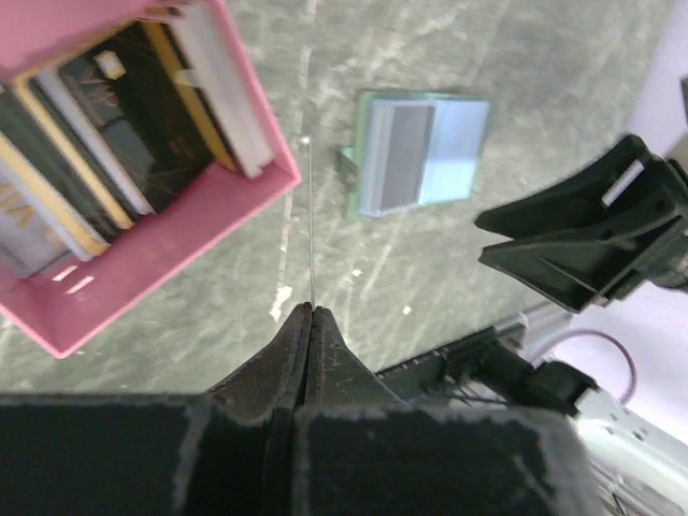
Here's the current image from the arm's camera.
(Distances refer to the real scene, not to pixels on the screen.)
What distance separates the spot at x=63, y=147 from the spot at x=45, y=268? Reply in plain English. As the crow flies, the spot at x=63, y=147 to the spot at x=45, y=268 is 67 mm.
What depth does the camera see the spot at x=63, y=147 at? Reply in plain English. The camera's distance to the spot at x=63, y=147 comes out to 220 mm.
i need the depth for the spot at x=552, y=397
Reply in plain English. Relative to the camera, the spot at x=552, y=397 sits at a depth of 571 mm.
Between the spot at x=113, y=42 and the spot at x=212, y=224, what's the distance? Reply in plain English. The actual distance between the spot at x=113, y=42 and the spot at x=212, y=224 is close to 98 mm.
How far away does the spot at x=113, y=42 sit from the point where this was shot? Reply in plain English. By my estimate, the spot at x=113, y=42 is 219 mm from the camera.
Is the camera more than 200 mm away from the spot at x=415, y=309? (yes/no) yes
Which is further into the scene, the spot at x=45, y=268 or the spot at x=627, y=321? Reply in plain English. Comparing the spot at x=627, y=321 and the spot at x=45, y=268, the more distant object is the spot at x=627, y=321.
